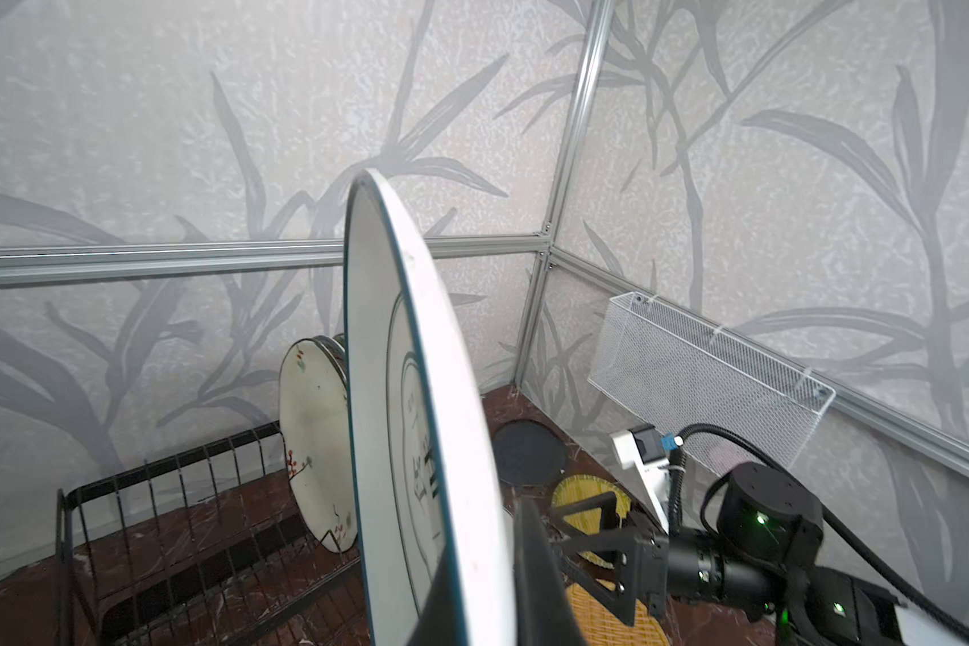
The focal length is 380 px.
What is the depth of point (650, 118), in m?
0.742
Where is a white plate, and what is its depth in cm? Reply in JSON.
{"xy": [314, 426], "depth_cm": 42.1}
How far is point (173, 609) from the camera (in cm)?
47.4
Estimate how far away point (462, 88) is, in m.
0.672
